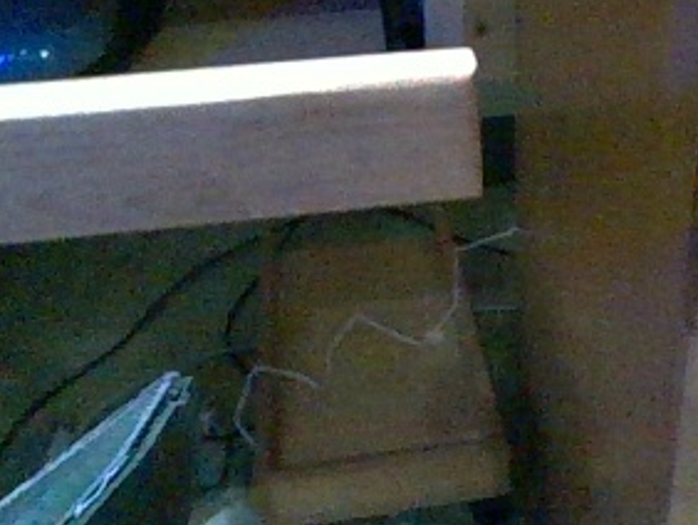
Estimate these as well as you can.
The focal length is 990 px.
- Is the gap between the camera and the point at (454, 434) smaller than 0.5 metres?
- no
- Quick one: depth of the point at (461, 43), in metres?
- 0.349 metres or so.
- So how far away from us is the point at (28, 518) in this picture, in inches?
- 3.3 inches, roughly.
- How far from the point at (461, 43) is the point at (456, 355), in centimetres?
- My estimate is 72.1 centimetres.
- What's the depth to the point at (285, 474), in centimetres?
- Depth: 95.2 centimetres.
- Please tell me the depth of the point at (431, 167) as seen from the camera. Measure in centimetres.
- Estimated at 30.3 centimetres.
